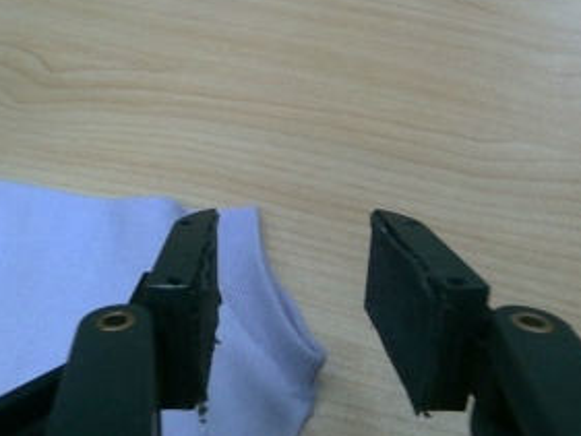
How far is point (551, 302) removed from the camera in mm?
153

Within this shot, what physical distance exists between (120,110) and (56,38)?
0.077m

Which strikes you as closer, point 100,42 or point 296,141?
point 296,141

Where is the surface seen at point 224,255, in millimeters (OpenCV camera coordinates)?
(-24, 13, 158)

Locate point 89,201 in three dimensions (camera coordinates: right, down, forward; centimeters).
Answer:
(-8.2, -0.7, 17.7)

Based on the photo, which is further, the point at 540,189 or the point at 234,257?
the point at 540,189

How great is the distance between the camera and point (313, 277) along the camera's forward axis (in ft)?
0.520

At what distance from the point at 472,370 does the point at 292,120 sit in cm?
14.5

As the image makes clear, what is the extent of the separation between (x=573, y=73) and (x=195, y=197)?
178mm

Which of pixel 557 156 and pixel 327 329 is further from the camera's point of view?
pixel 557 156

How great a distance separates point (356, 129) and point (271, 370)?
0.356 ft

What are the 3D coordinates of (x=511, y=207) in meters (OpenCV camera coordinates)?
(0.082, -0.004, 0.173)

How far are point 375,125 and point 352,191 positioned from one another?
1.46 inches

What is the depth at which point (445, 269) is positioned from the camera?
77mm

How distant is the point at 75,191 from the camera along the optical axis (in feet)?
0.594

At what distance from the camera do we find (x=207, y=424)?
0.131 m

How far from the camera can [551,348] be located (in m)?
0.064

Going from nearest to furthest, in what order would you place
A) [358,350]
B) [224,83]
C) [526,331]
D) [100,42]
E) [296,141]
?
[526,331] → [358,350] → [296,141] → [224,83] → [100,42]

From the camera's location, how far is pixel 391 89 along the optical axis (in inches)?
8.20

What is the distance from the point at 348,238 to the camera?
0.167 metres

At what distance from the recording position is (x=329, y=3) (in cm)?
24.6

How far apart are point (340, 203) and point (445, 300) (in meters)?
0.105

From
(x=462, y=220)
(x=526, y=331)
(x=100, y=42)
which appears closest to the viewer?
(x=526, y=331)
